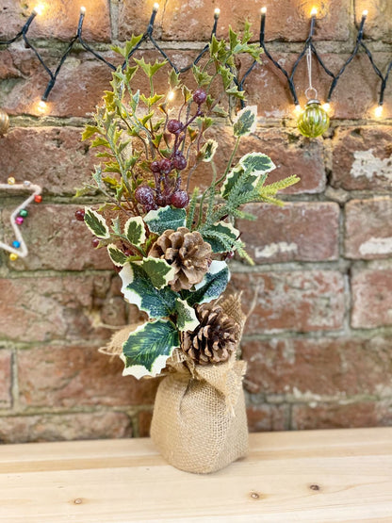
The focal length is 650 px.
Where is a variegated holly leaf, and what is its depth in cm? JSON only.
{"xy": [149, 348], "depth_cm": 56.8}
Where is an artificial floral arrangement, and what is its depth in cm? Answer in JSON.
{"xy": [180, 243], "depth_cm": 55.1}
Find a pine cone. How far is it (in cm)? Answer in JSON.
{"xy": [184, 256], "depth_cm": 54.9}
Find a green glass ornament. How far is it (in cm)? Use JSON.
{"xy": [313, 120], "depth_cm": 64.8}
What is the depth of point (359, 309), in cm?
71.5
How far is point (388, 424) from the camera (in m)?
0.73
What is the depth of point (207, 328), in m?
0.58
